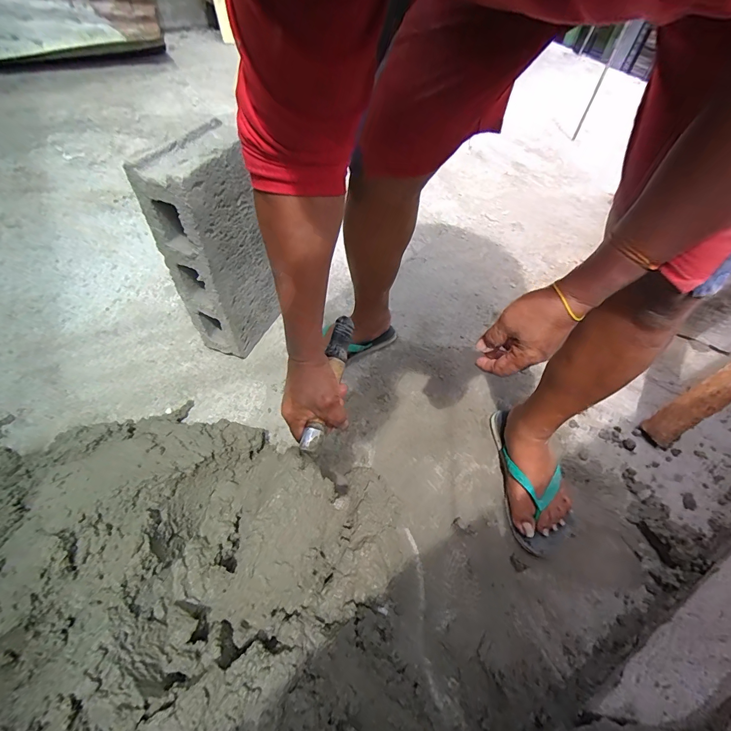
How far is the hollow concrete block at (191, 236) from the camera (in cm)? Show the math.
Edges: (166, 142), (254, 348)
True size ≈ 41.5 cm
Size in the image = √((254 - 166)² + (348 - 142)²) = 224 px
Focal length ≈ 380 px
Depth = focal length · true size / size in the image = 380 · 41.5 / 224 = 70.4 cm
